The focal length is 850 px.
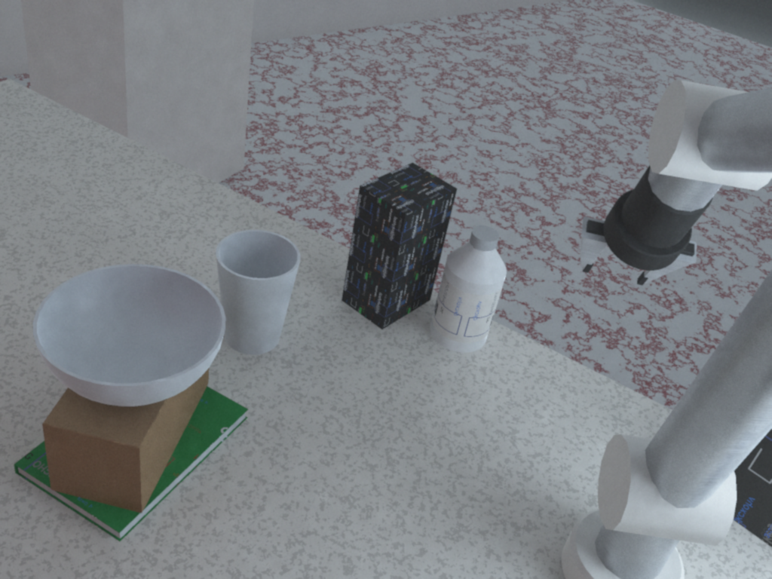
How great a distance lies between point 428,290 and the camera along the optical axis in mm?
1035

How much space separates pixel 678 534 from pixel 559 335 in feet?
5.753

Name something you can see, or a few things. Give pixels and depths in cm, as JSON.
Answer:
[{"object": "bowl", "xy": [129, 333], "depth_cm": 77.6}, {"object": "cup", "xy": [252, 296], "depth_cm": 86.7}]

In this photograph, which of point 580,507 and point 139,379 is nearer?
point 139,379

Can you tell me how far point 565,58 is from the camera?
4.061 meters

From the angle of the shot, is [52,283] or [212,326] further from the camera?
[52,283]

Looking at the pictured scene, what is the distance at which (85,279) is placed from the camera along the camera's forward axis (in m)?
0.751

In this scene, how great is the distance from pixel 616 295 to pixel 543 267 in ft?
0.773

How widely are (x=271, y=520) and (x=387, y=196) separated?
35.8 cm

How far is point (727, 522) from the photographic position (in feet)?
2.191

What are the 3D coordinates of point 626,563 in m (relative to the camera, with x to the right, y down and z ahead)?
(0.204, 0.232, 0.723)

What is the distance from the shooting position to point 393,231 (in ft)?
3.015

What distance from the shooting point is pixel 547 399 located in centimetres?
94.8

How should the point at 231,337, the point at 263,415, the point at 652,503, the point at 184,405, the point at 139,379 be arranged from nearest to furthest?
1. the point at 652,503
2. the point at 139,379
3. the point at 184,405
4. the point at 263,415
5. the point at 231,337

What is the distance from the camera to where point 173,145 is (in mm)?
2464

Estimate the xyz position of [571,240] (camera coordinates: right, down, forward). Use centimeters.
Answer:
(60.9, -16.0, 280.8)

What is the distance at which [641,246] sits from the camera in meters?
0.818

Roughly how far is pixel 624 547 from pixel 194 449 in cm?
39.5
